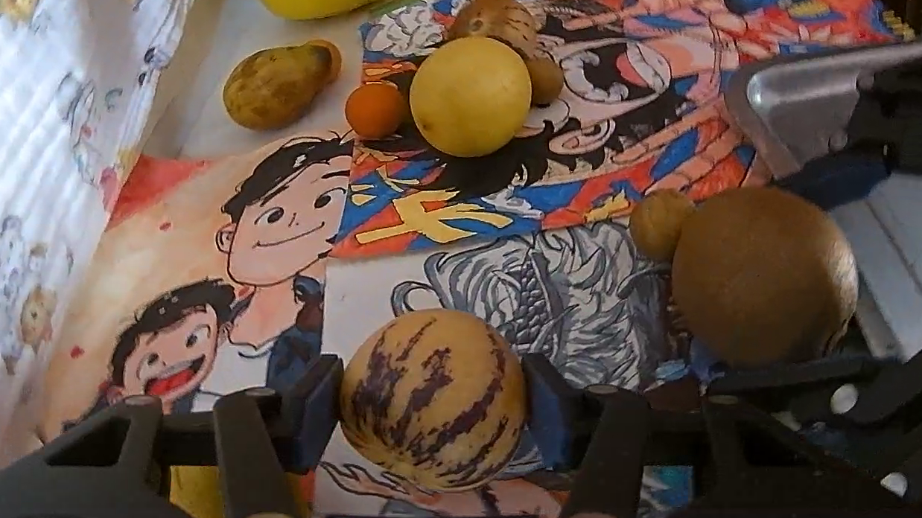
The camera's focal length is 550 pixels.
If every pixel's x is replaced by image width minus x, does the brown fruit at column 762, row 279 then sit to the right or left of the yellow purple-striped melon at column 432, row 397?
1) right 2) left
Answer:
2
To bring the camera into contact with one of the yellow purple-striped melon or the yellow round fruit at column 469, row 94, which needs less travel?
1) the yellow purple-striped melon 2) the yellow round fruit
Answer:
1
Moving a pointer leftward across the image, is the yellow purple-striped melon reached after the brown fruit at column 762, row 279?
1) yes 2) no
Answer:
1
